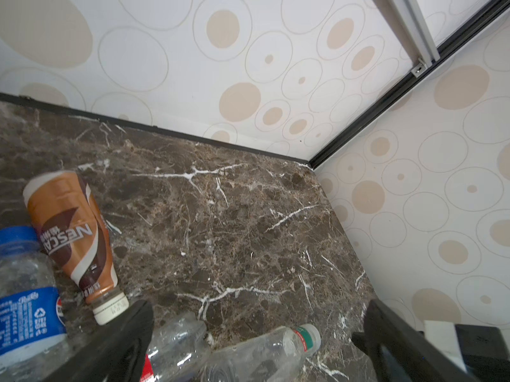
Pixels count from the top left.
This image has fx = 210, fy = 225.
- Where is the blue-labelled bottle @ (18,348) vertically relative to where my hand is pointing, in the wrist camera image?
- down: 89 mm
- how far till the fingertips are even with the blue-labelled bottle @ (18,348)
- 38 mm
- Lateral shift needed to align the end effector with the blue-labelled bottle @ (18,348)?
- left: 185 mm
